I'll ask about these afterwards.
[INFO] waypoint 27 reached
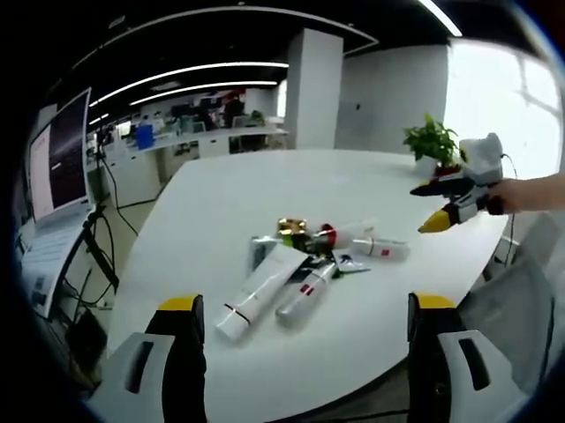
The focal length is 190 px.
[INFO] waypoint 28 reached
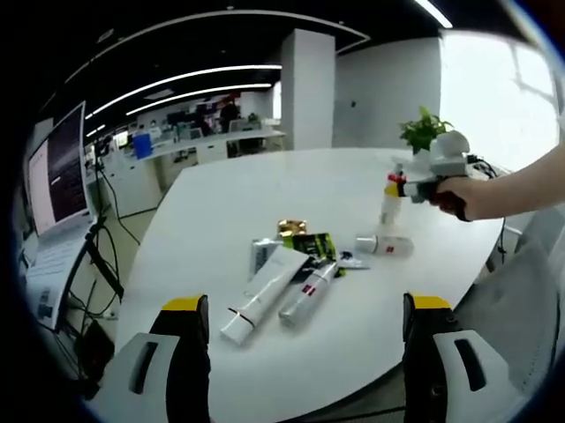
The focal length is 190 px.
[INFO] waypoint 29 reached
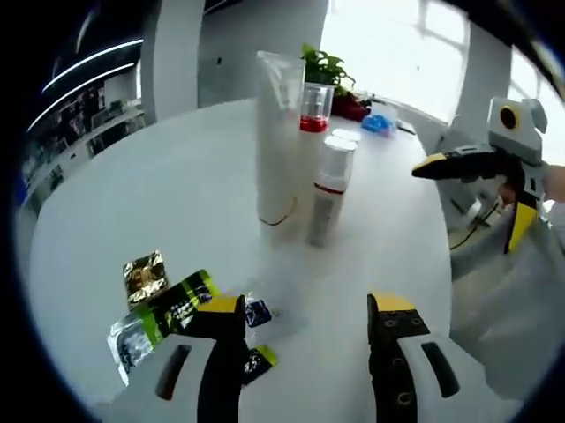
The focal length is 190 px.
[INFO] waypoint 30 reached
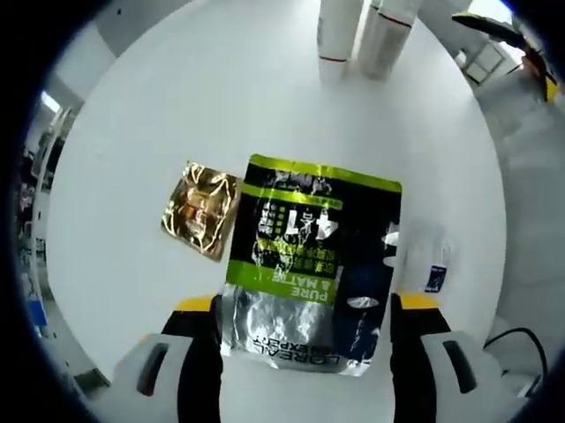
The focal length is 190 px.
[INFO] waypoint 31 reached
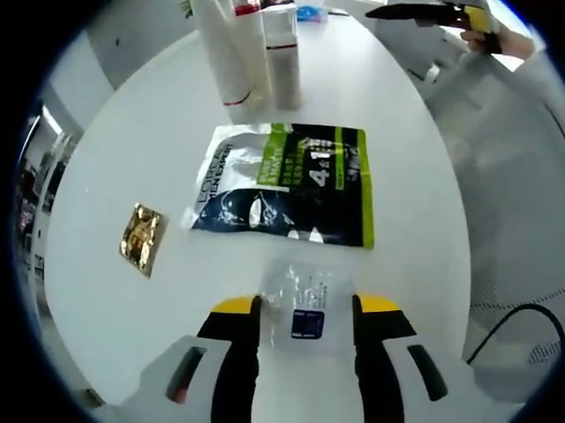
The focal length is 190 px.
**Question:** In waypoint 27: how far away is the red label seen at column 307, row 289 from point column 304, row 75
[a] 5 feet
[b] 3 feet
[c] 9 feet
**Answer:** c

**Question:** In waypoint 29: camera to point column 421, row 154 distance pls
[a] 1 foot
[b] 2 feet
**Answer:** b

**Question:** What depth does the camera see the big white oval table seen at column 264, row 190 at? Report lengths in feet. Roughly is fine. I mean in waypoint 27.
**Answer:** 2 feet

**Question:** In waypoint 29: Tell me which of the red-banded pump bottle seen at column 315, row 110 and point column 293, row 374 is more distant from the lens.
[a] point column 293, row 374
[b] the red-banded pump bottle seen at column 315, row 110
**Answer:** b

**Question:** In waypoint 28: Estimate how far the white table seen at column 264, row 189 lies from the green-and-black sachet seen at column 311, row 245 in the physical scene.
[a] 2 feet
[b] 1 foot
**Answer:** b

